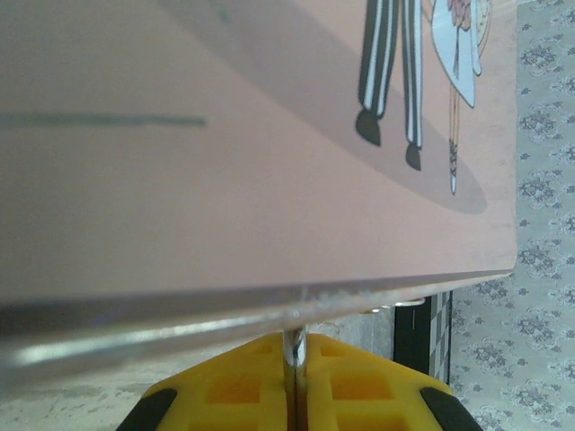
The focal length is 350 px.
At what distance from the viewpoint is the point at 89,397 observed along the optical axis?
0.11m

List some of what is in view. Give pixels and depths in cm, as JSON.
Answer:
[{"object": "pink box", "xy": [270, 180], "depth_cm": 4.1}]

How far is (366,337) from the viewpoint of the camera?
12.84 inches

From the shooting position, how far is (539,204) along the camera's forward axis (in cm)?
57.8

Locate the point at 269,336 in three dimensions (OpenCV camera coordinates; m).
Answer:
(-0.005, 0.028, 0.083)

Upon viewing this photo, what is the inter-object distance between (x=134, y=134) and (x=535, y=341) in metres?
0.70

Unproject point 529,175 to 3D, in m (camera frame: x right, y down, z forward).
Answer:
(0.401, -0.068, 0.589)

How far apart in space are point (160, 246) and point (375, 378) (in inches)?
2.10

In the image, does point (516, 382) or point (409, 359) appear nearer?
point (409, 359)

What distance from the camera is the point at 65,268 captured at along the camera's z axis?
0.03 m

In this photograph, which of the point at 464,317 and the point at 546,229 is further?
the point at 464,317

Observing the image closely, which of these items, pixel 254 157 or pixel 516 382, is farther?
pixel 516 382

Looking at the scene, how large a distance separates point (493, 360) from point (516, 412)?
0.08 metres

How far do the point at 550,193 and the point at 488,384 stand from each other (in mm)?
335

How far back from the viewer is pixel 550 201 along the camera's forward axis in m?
0.57

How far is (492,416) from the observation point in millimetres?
581

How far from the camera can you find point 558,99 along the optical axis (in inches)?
22.81

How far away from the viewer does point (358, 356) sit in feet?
0.24
